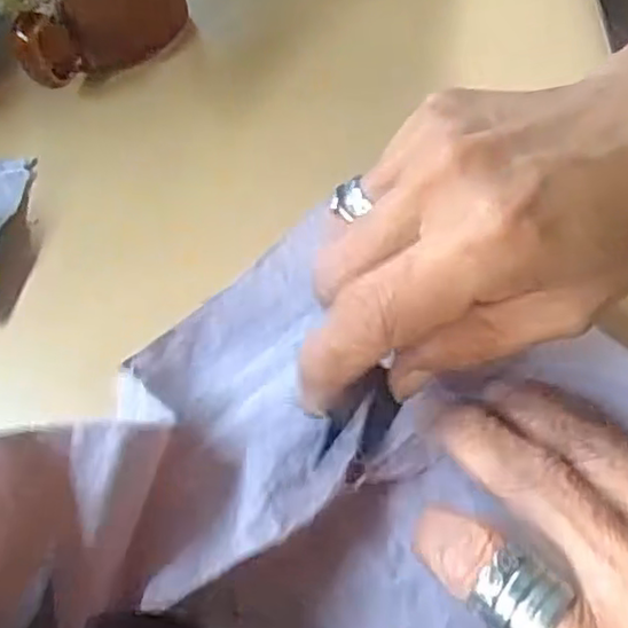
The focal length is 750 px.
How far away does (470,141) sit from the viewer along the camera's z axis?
0.176 m

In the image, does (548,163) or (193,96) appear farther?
(193,96)

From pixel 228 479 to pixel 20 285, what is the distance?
0.120 m

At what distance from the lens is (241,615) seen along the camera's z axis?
7.55 inches

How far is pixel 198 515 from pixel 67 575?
3.6 cm

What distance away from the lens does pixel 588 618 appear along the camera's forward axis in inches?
6.04

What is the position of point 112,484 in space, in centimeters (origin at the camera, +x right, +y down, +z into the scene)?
(-5.0, 4.1, 19.3)

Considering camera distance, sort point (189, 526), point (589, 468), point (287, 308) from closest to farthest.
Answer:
1. point (589, 468)
2. point (189, 526)
3. point (287, 308)

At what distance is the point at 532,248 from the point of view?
0.547ft

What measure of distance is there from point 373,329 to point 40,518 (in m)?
0.090

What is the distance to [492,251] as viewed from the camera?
0.166m

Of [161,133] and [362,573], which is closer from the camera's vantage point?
[362,573]

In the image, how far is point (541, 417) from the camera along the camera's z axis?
0.660 ft

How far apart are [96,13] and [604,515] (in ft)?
0.939

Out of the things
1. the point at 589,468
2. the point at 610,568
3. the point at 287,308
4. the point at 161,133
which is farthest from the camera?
the point at 161,133

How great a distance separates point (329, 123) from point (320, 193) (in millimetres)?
36

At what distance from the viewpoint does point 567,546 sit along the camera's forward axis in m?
0.166

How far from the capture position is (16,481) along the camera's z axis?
18.4 cm

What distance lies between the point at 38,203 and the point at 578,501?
0.232 m

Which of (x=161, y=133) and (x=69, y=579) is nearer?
(x=69, y=579)

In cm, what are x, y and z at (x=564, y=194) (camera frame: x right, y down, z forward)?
(5.8, -2.8, 17.0)

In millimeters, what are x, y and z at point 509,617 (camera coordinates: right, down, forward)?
(39, 59, 157)

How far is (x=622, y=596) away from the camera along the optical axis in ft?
0.502
